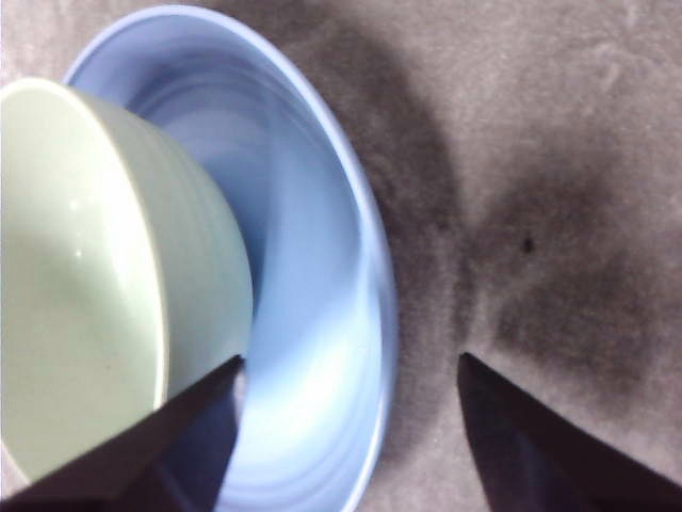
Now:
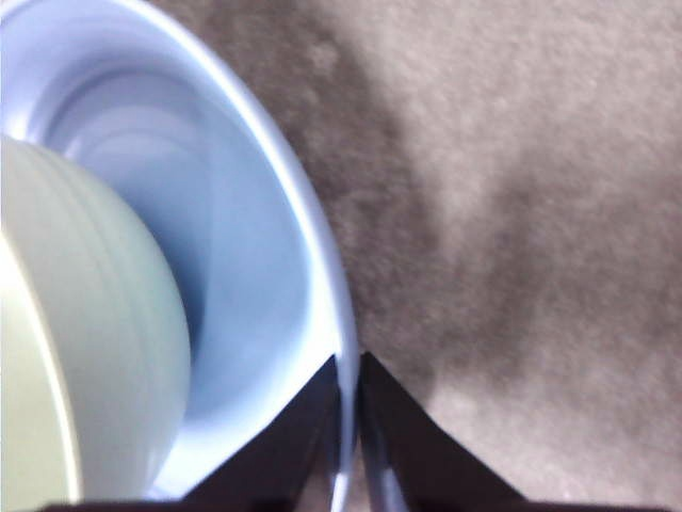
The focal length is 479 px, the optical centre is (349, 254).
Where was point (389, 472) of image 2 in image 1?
on the gripper
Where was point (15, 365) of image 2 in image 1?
out of view
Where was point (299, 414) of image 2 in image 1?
on the gripper
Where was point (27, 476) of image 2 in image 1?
out of view
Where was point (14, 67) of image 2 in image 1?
out of view
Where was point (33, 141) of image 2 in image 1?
out of view
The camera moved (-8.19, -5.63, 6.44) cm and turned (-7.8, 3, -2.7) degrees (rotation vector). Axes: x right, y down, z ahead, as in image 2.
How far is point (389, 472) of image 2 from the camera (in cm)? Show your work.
In image 1: it moves with the camera, so can't triangulate
Estimated depth ≈ 8.0 cm
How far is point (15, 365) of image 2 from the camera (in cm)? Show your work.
In image 1: out of view, so can't triangulate
Estimated depth ≈ 16.7 cm
